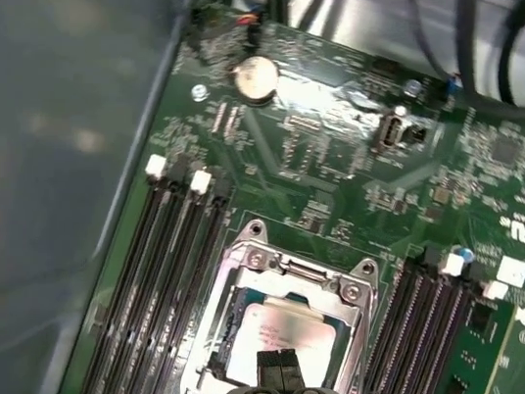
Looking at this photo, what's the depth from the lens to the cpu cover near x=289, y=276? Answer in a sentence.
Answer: Measured from the camera, the cpu cover near x=289, y=276 is 17.7 centimeters away.
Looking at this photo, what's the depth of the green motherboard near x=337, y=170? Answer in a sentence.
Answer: Measured from the camera, the green motherboard near x=337, y=170 is 18.5 centimeters away.
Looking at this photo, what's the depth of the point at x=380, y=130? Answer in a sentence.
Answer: Measured from the camera, the point at x=380, y=130 is 18.6 centimeters away.
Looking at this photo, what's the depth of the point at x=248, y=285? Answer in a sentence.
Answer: Measured from the camera, the point at x=248, y=285 is 17.5 centimeters away.
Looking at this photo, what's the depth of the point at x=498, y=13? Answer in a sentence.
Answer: Measured from the camera, the point at x=498, y=13 is 20.3 centimeters away.
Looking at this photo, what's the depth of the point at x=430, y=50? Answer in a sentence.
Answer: Measured from the camera, the point at x=430, y=50 is 20.2 centimeters away.
